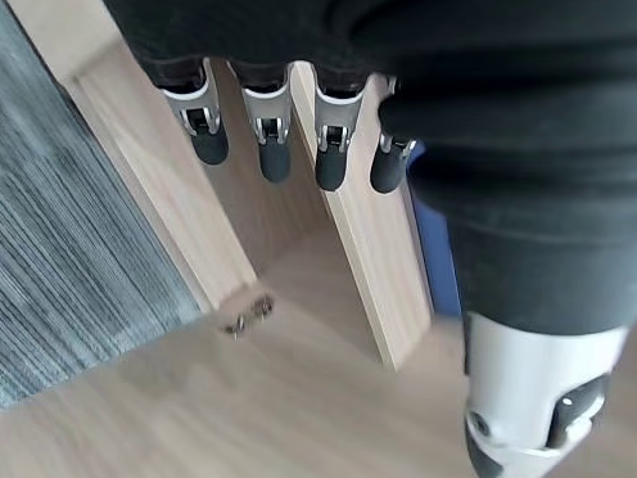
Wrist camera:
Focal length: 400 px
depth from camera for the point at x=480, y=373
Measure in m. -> Around 0.073 m.
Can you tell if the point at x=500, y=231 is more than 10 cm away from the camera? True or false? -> False
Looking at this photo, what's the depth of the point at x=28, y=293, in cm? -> The point at x=28, y=293 sits about 57.4 cm away.
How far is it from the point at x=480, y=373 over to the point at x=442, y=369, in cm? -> I'd say 40.5 cm.
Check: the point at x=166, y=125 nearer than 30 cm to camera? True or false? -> False
